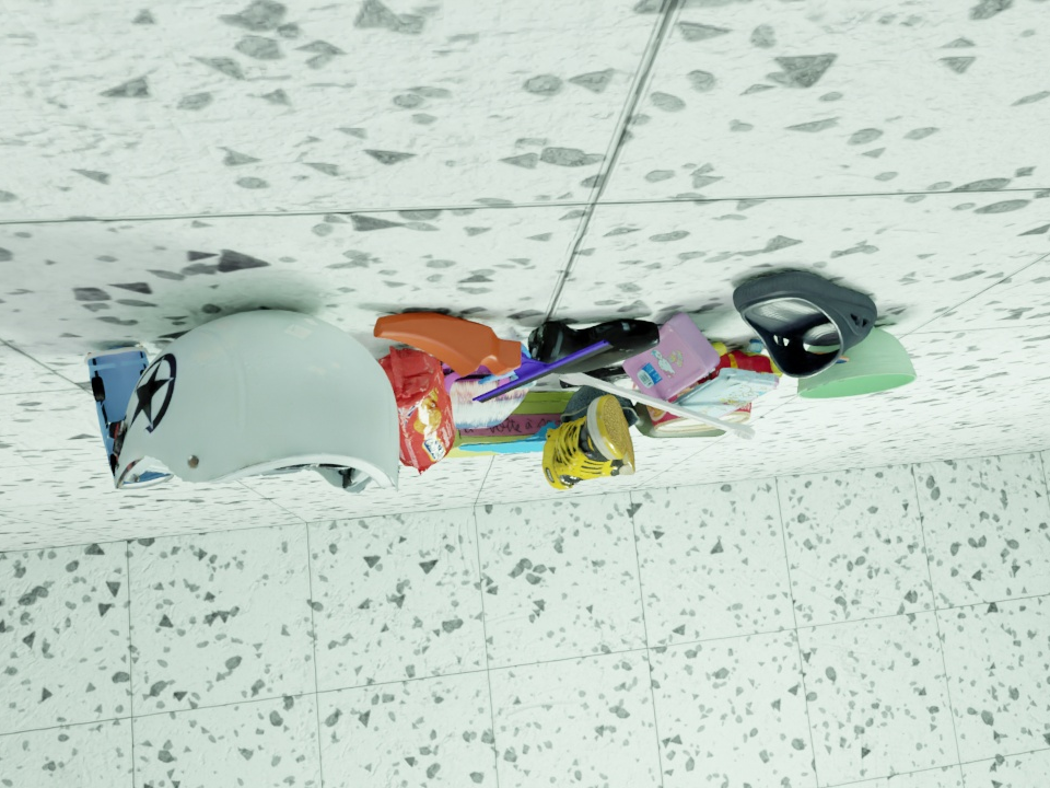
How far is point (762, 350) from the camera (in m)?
1.207
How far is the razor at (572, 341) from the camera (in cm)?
106.8
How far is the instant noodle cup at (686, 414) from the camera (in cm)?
142.5
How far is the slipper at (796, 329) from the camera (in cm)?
107.5
